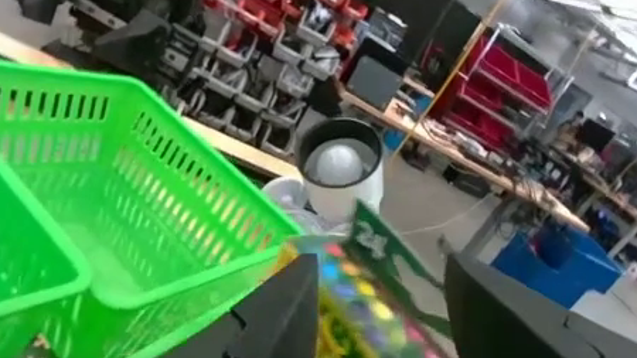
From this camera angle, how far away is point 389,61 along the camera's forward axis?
2213 millimetres

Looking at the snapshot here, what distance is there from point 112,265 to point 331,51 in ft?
6.891

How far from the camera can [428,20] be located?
4.694 metres

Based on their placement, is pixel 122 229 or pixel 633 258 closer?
pixel 122 229

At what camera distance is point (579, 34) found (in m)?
4.496

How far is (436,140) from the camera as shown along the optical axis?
240.8 cm

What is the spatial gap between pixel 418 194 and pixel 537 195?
1190 mm

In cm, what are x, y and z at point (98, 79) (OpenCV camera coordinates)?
(-12.6, -5.7, 26.9)

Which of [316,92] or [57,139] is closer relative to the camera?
[57,139]

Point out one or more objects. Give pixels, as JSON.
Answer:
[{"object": "yellow-and-green printed box", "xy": [363, 289]}]

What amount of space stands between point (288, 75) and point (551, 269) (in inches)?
78.64

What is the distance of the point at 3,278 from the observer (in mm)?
160

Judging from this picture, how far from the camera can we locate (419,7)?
4657mm

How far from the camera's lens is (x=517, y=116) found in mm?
4497

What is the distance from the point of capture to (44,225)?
0.152 m

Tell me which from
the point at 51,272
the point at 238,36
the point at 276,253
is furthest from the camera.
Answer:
the point at 238,36

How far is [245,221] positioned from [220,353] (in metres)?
0.180

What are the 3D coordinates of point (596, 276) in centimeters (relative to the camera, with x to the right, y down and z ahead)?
(175.9, 61.7, 279.4)
